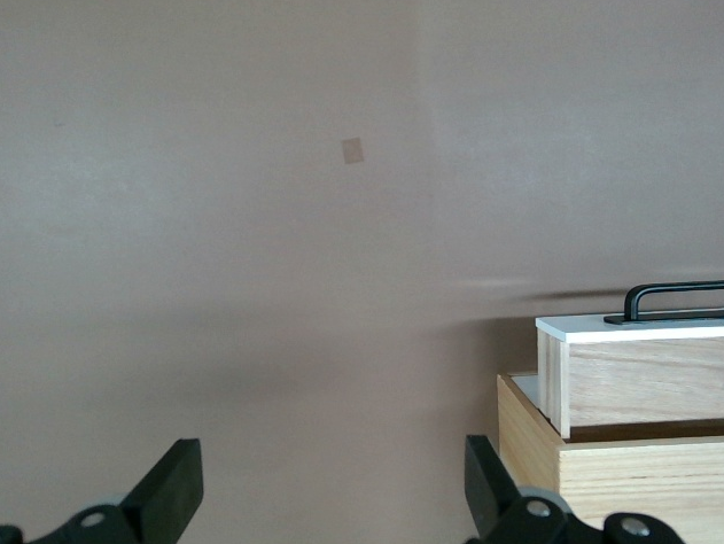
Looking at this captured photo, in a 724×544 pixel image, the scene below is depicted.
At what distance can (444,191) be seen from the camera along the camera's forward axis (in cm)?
55.4

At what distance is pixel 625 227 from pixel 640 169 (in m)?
0.073

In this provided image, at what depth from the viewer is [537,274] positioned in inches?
22.16

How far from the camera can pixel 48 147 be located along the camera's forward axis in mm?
564

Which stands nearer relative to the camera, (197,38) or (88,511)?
(88,511)

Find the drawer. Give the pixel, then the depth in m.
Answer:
[636, 381], 0.416 m

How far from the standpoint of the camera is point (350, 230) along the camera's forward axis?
0.564 m

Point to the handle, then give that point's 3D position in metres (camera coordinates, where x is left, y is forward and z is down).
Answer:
(679, 286), at (-0.295, 0.407, 0.013)

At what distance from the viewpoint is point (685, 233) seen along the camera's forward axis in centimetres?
55.1

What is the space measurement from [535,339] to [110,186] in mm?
581

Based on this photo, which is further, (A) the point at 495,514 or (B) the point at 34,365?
(B) the point at 34,365

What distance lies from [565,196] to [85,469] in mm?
744

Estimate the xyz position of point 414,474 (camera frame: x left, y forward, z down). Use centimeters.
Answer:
(-7.2, 60.1, 27.6)

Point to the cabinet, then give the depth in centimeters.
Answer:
(613, 484), 37.6 centimeters

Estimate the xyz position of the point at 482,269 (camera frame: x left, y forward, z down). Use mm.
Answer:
(-153, 564, -4)

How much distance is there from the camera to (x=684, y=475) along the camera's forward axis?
1.224 feet

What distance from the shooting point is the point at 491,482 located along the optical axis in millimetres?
117

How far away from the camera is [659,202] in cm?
54.7

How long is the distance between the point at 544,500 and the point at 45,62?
0.699 meters

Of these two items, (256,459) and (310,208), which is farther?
(256,459)
